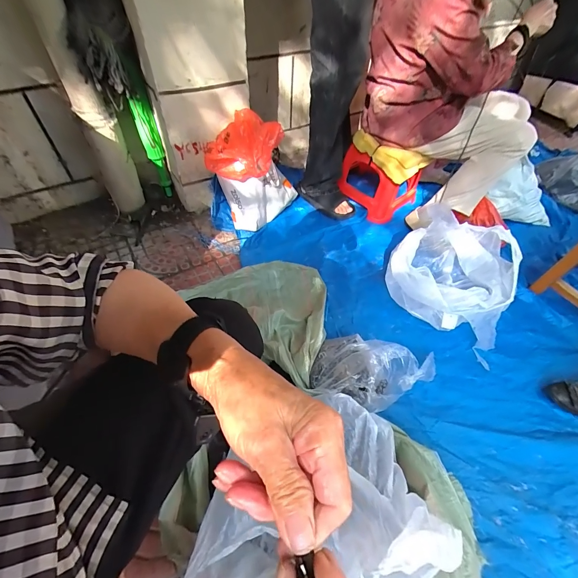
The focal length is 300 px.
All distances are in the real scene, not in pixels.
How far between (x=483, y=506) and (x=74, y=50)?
4.875 feet

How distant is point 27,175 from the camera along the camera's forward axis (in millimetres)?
1002

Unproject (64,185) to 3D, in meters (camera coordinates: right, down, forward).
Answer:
(-0.804, -0.369, 1.080)

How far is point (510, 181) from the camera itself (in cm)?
117.9

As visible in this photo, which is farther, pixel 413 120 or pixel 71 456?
pixel 413 120

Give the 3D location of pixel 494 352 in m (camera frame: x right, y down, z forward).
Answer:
(0.615, 0.188, 0.902)

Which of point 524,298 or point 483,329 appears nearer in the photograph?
point 483,329

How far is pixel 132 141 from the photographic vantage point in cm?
107.1

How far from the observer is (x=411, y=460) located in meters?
0.637

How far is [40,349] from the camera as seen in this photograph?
0.796 ft

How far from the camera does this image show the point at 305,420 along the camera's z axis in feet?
0.591

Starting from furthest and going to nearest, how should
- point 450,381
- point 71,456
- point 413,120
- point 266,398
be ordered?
point 413,120, point 450,381, point 71,456, point 266,398

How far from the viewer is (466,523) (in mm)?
573

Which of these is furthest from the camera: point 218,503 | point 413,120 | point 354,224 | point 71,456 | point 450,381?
point 354,224

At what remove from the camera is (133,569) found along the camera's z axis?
0.558 meters

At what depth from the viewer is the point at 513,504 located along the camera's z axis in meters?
0.668

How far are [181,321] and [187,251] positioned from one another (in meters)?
0.898

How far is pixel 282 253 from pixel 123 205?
64.5 cm

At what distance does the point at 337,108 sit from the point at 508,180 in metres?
0.725

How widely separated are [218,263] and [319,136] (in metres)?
0.615

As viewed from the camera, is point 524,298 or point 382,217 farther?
point 382,217

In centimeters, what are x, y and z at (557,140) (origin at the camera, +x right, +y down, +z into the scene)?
(159.3, -88.3, 179.2)

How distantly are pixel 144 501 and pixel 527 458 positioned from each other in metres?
0.852
